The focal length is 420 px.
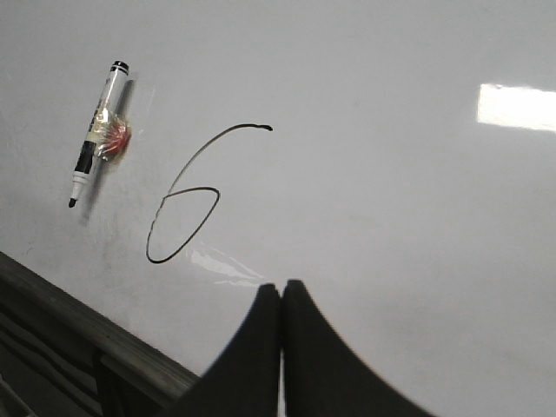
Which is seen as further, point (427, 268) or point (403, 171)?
point (403, 171)

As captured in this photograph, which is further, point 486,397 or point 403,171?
point 403,171

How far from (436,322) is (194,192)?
0.199 m

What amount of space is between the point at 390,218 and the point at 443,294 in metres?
0.051

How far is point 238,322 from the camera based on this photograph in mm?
281

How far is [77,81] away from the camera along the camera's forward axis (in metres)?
0.470

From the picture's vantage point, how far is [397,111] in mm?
272

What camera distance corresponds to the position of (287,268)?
10.83 inches

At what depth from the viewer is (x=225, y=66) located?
14.27 inches

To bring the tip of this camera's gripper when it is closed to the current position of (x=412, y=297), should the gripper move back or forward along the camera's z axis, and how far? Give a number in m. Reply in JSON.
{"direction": "forward", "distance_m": 0.116}

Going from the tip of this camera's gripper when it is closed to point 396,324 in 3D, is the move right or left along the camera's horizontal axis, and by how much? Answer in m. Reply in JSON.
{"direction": "right", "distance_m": 0.062}

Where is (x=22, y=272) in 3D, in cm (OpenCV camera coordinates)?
(-24.5, 6.9, 40.5)

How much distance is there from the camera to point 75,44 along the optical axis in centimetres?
49.6

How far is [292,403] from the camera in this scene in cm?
8.1

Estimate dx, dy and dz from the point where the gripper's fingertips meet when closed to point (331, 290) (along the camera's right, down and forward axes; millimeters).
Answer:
(29, 23, 139)

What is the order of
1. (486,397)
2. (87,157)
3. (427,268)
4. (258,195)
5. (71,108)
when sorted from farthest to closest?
1. (71,108)
2. (87,157)
3. (258,195)
4. (427,268)
5. (486,397)

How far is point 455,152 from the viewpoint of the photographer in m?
0.246

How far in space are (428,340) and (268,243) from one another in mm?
116

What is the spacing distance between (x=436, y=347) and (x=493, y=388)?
30 mm

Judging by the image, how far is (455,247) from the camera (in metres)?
0.230

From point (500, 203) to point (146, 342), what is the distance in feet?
0.825

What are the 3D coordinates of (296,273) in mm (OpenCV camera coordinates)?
(10, 47, 271)

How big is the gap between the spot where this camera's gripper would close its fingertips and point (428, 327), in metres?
0.137

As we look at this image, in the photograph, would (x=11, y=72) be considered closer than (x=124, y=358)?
No

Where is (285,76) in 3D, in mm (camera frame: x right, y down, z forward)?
(3, -94, 326)

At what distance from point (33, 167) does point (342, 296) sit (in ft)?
1.229

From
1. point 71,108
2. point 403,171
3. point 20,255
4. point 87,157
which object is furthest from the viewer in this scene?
point 71,108
